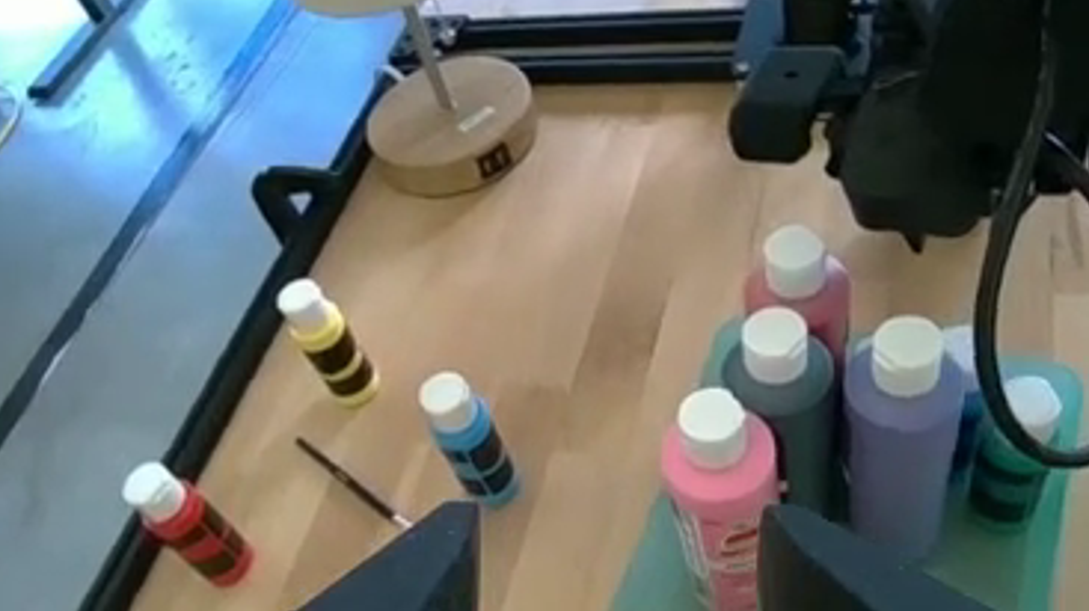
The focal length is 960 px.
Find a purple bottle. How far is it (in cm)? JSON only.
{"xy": [906, 384], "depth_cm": 39.0}
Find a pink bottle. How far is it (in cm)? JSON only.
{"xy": [719, 446], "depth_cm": 39.0}
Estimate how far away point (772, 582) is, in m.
0.099
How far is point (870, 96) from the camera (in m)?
0.358
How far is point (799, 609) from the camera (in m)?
0.092
